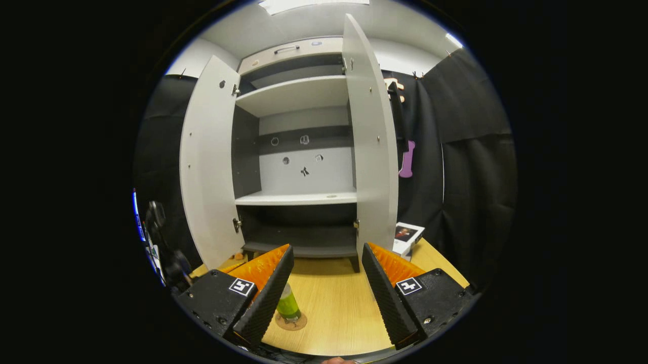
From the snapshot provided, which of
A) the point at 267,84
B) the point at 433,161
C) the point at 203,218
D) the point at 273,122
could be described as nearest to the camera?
the point at 203,218

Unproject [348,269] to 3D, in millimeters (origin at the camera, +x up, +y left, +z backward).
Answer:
(-380, -96, -557)

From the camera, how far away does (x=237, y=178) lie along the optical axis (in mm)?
653

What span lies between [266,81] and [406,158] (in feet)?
3.375

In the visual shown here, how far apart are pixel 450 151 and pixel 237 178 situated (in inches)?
55.72

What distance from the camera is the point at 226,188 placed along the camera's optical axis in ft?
1.849

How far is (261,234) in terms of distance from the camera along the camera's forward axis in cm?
75.1

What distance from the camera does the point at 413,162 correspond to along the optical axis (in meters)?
1.012

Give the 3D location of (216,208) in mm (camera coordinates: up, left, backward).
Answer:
(-96, 409, -503)

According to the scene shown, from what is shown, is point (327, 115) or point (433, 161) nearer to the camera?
point (327, 115)

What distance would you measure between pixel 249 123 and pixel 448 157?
138.7 centimetres

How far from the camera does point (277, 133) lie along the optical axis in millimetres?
824

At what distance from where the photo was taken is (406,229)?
2.125 ft

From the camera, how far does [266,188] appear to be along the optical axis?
0.888 metres

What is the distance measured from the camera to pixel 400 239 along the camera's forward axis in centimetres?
57.8

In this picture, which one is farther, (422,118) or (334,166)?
(422,118)

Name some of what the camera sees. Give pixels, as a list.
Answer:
- bottle (288,304)

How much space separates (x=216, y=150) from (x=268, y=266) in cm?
58.3
